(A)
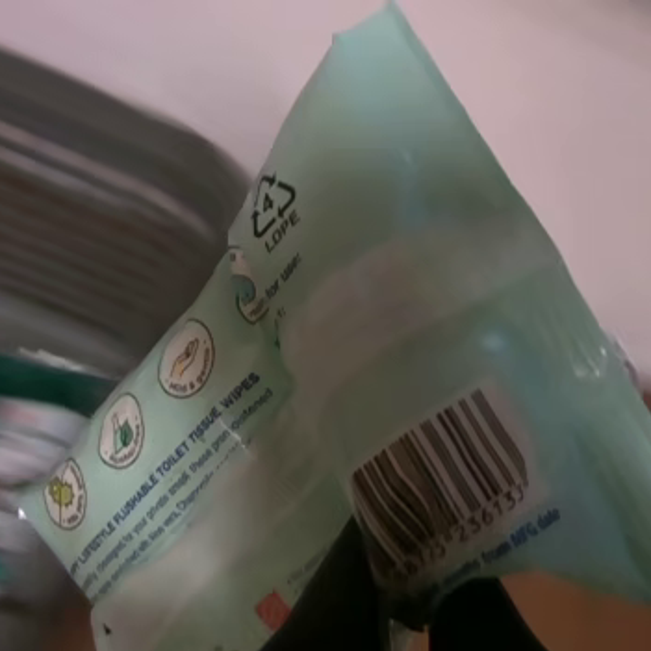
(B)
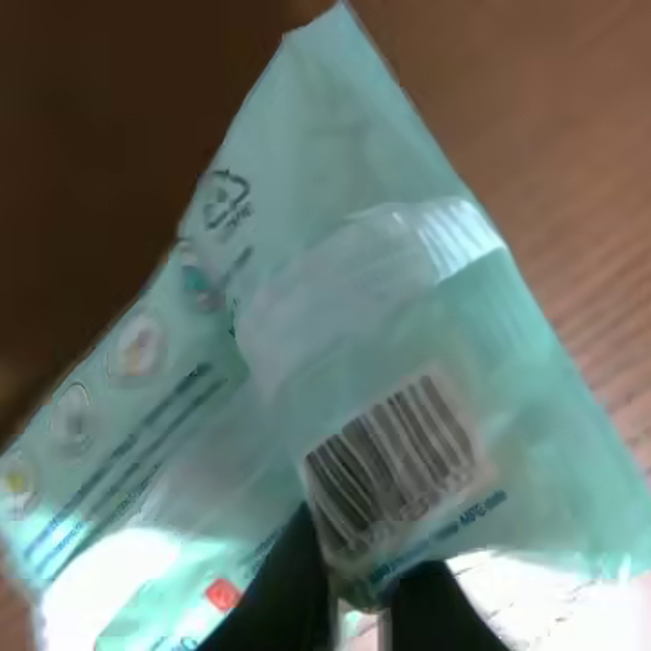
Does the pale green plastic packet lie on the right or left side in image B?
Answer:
right
